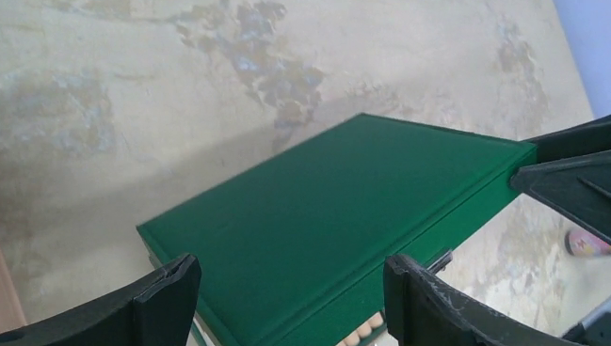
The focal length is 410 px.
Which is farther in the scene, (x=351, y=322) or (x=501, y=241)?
(x=501, y=241)

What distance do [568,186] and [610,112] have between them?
1.998 feet

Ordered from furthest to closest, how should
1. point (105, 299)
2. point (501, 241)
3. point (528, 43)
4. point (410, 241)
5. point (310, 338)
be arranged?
point (528, 43)
point (501, 241)
point (410, 241)
point (310, 338)
point (105, 299)

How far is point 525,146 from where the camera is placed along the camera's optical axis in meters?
0.262

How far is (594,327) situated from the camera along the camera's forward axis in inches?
22.34

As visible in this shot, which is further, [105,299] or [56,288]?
[56,288]

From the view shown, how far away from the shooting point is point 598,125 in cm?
25.8

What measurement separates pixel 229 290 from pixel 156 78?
0.870 ft

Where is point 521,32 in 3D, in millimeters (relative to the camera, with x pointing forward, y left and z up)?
(632, -339, 220)

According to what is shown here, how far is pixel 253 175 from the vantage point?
32.9 centimetres

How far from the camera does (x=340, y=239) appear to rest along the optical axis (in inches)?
8.55

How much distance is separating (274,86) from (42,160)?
0.227 meters

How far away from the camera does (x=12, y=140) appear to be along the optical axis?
0.338 meters

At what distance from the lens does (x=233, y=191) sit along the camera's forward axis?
310mm

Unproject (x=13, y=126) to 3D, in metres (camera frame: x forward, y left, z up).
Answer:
(0.340, 0.240, 0.038)

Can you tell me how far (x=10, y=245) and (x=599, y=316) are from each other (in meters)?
0.744

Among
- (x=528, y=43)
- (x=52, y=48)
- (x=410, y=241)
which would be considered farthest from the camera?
(x=528, y=43)

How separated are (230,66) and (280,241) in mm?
254

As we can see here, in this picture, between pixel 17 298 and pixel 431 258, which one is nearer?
pixel 431 258

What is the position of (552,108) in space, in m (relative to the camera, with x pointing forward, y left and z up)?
(0.629, -0.390, 0.102)

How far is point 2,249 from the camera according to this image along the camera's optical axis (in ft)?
1.048

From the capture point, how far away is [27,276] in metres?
0.323

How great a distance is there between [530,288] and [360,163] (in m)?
0.402
